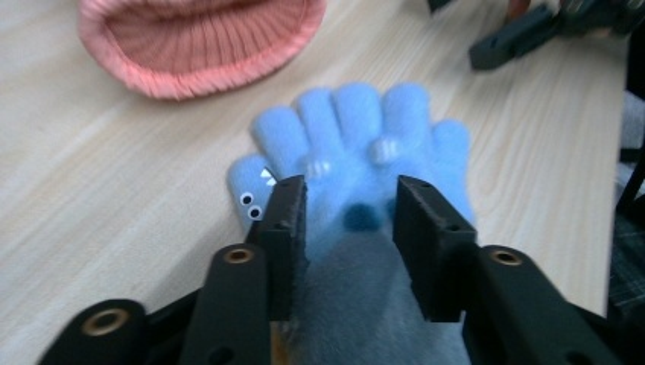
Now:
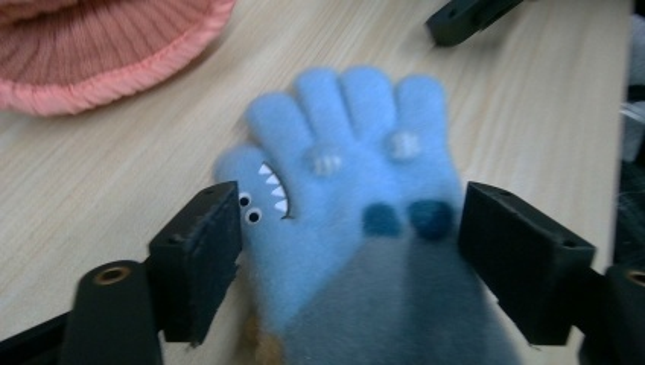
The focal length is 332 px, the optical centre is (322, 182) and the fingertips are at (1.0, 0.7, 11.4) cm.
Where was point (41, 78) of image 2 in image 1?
[161, 66]
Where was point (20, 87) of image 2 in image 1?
[144, 71]
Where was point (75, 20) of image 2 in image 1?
[195, 24]
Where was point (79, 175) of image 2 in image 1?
[173, 153]
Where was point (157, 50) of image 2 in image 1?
[249, 57]
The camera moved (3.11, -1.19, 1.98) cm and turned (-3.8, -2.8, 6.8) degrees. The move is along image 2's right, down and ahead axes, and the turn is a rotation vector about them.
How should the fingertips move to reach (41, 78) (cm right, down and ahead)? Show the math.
Match in image 1: (161, 66)
Lens distortion: small
Without the rotation = (161, 66) rotated by (3.8, 2.8, -6.8) degrees = (163, 63)
Disparity in x = 163 - 41 = 122 px
Pixels from centre = 163 - 322 = -159 px
Depth = (focal length × move right - pixels from centre × move ahead) / disparity = (332 × 3.11 - (-159) × 1.98) / 122 = (1032.52 - (-314.82)) / 122 = 1347.34 / 122 = 11.0 cm
Right of the camera = (x - centre x) × depth / focal length = (41 - 322) × 11.0 / 332 = -9.3 cm
Down from the camera = (y - centre y) × depth / focal length = (78 - 182) × 11.0 / 332 = -3.4 cm
Offset = (right, down, depth) - fingertips = (-9.3, -3.4, 11.0) - (1.0, 0.7, 11.4) = (-10.3, -4.1, -0.4) cm
Is that point where the fingertips would close? no
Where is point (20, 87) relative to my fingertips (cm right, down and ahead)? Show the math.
Match in image 1: (144, 71)
Lens distortion: small
Without the rotation = (144, 71) rotated by (3.8, 2.8, -6.8) degrees = (148, 70)
Disparity in x = 148 - 20 = 128 px
Pixels from centre = 148 - 322 = -174 px
Depth = (focal length × move right - pixels from centre × move ahead) / disparity = (332 × 3.11 - (-174) × 1.98) / 128 = (1032.52 - (-344.52)) / 128 = 1377.04 / 128 = 10.8 cm
Right of the camera = (x - centre x) × depth / focal length = (20 - 322) × 10.8 / 332 = -9.8 cm
Down from the camera = (y - centre y) × depth / focal length = (87 - 182) × 10.8 / 332 = -3.1 cm
Offset = (right, down, depth) - fingertips = (-9.8, -3.1, 10.8) - (1.0, 0.7, 11.4) = (-10.8, -3.8, -0.6) cm
Is that point where the fingertips would close? no
